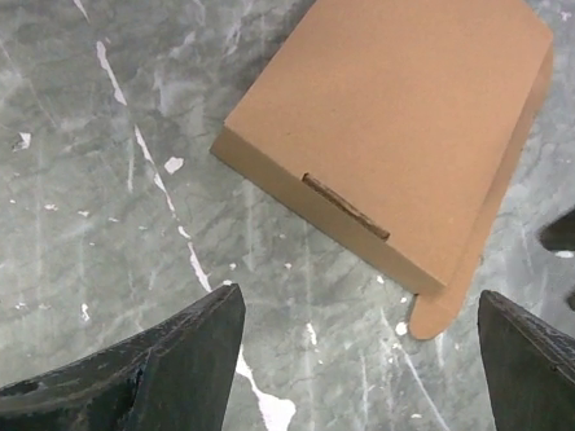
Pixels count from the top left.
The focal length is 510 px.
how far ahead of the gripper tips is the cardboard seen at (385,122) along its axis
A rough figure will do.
about 0.13 m
